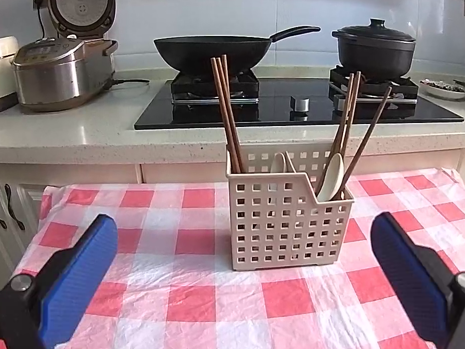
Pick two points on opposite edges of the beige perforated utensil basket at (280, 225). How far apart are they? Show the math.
Actual size ~ 15.7 cm
Edges: (287, 145), (295, 265)
Size in the image = sqrt((295 - 287)**2 + (265 - 145)**2) = 120 px
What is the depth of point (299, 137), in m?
0.555
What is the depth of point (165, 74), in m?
1.059
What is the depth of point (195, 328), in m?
0.285
